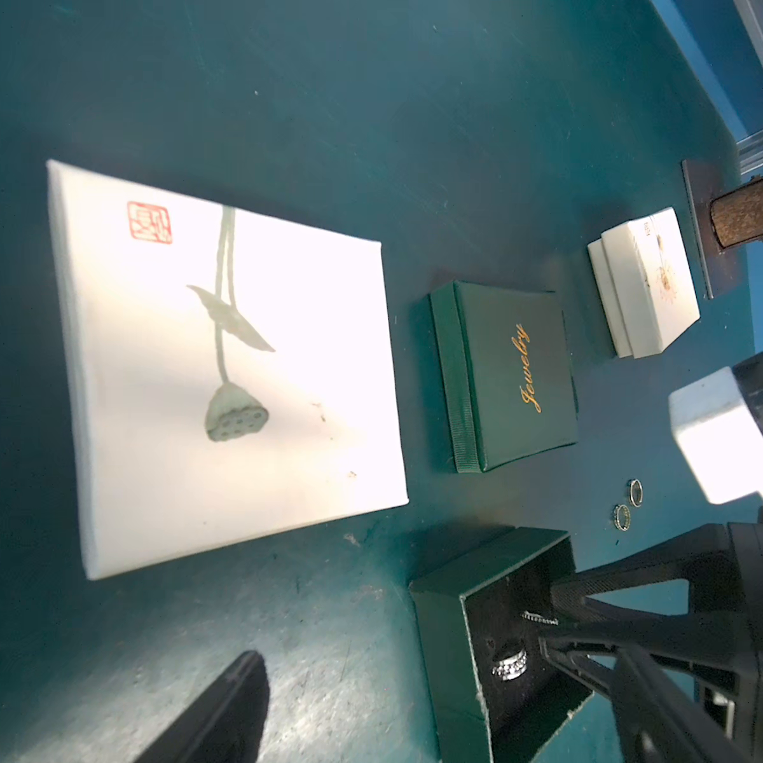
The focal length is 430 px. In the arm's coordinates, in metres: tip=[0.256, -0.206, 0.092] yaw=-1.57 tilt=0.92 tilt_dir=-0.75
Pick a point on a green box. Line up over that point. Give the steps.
Green box: pixel (450, 666)
Going straight down, the gripper lands at: (295, 579)
Gap right in the picture ≈ 0.060 m
Gap up in the picture ≈ -0.038 m
Picture right, in the arm's axes = (cos(yaw), sin(yaw)) = (cos(-1.57), sin(-1.57)) = (0.001, -1.000)
Picture up, in the arm's axes = (-sin(yaw), cos(yaw)) = (1.000, 0.001)
Move = gap right × picture right + gap up × picture up = 0.060 × (0.001, -1.000) + (-0.038) × (1.000, 0.001) = (-0.038, -0.060) m
Target = tip + move = (0.256, -0.206) + (-0.038, -0.060) = (0.218, -0.266) m
Distance to move = √((-0.038)² + (-0.060)²) = 0.071 m
Lined up already (within 0.02 m)? 0.071 ≥ 0.02, so no
